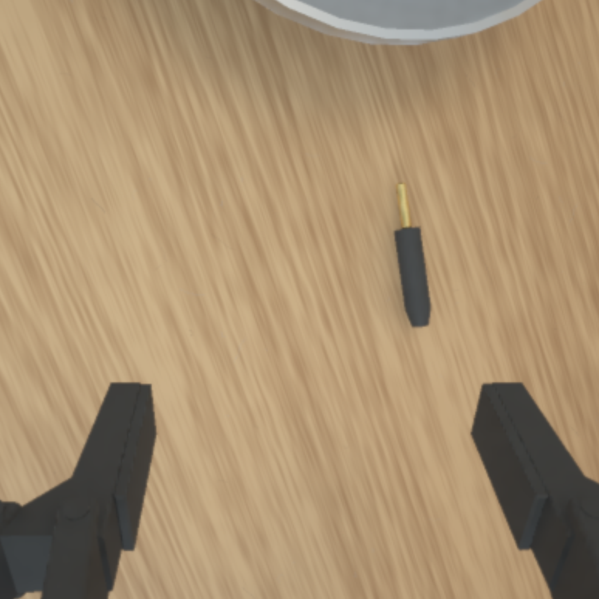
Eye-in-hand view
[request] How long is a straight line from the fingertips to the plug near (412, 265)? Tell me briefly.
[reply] Around 114mm, I'd say.
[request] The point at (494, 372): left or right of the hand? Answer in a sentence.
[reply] I'm going with right.
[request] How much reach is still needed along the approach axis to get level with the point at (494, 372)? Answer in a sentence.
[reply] The point at (494, 372) is 100mm ahead.
